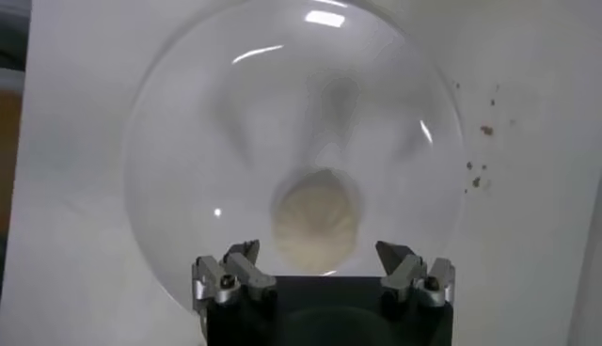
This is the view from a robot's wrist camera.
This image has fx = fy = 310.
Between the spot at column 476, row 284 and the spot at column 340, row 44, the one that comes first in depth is the spot at column 340, row 44.
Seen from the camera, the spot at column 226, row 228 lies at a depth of 29 cm.
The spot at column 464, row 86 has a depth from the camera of 32 cm.
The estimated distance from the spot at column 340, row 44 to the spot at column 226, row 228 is 20 cm.
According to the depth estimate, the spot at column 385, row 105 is 30 cm from the camera.
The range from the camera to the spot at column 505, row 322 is 35 cm.
